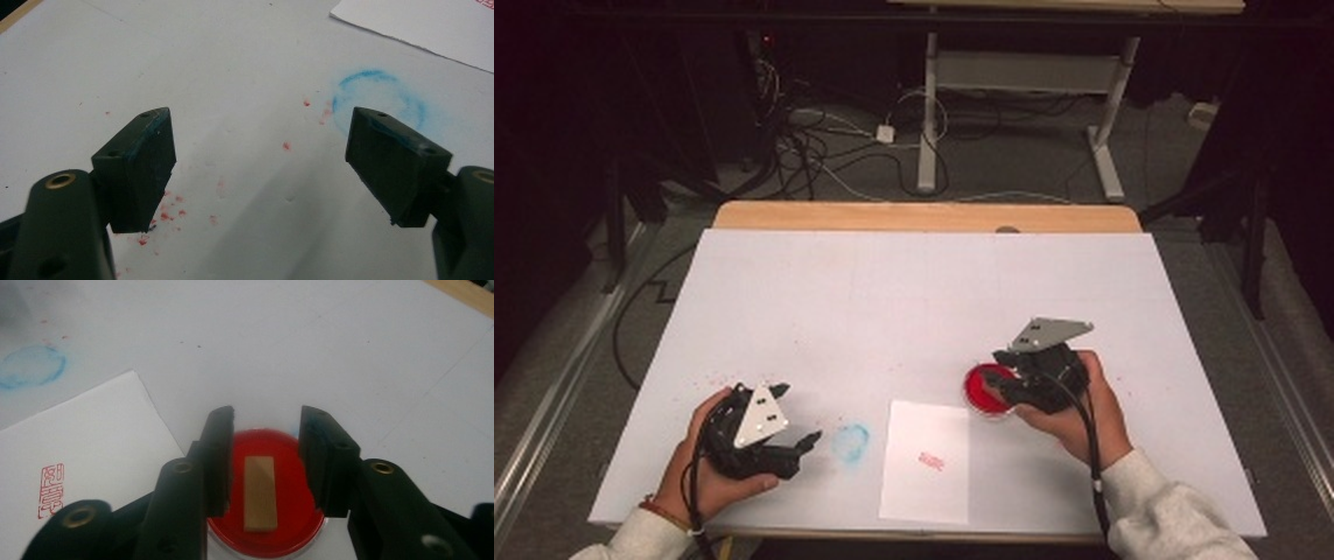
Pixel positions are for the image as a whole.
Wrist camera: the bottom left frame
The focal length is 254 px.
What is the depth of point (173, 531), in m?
0.052
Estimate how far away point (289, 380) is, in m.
0.208
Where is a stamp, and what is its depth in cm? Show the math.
Location: (260, 493)
Endpoints: (260, 456), (260, 531)
Apparent size = 531 - 456 = 75 px
Actual size ~ 3.6 cm
Distance = focal length * actual size / apparent size = 254 * 3.6 / 75 = 12.2 cm
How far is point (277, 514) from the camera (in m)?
0.141
